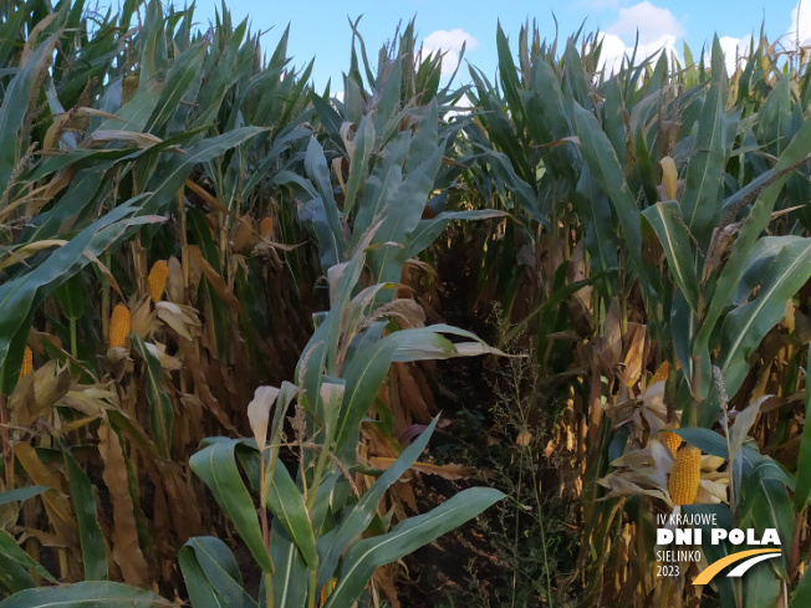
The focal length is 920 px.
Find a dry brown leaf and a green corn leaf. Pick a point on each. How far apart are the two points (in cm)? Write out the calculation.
Dry brown leaf: at (122, 510), depth ≈ 221.6 cm
Green corn leaf: at (708, 157), depth ≈ 200.2 cm
Offset across the image ≈ 157.3 cm
Depth offset = 221.6 - 200.2 = 21.4 cm
Distance = √(offset across the image² + depth offset²) = √(157.3² + 21.4²) = 158.7 cm
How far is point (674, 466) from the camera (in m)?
1.935
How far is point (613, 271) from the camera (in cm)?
249.6
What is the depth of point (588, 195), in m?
2.519
